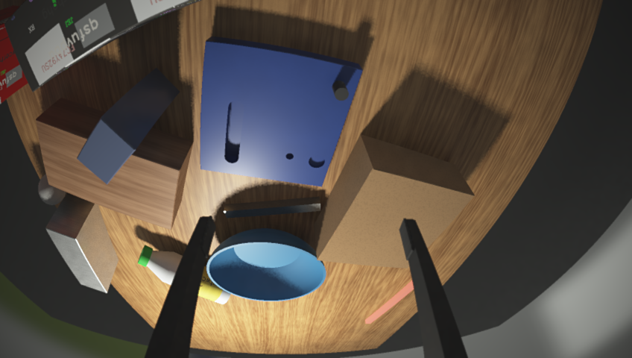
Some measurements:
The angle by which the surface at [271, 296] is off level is 75 degrees.
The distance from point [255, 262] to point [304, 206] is 146 millimetres.
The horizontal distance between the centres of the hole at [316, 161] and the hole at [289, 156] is 26 millimetres.
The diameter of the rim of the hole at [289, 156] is 7 millimetres.
